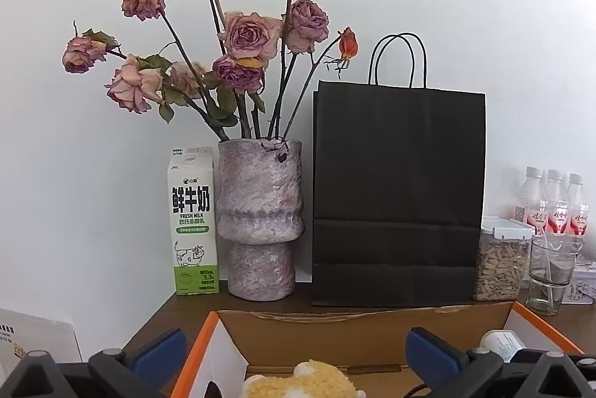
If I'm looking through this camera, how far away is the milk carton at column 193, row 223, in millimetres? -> about 515 millimetres
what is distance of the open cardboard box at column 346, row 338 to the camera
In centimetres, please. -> about 33.5 centimetres
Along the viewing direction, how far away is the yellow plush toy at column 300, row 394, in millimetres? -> about 227 millimetres
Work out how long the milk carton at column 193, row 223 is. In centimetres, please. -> about 23.3 centimetres
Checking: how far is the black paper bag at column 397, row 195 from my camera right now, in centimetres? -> about 47.5 centimetres
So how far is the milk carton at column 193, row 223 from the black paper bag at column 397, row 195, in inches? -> about 12.0 inches
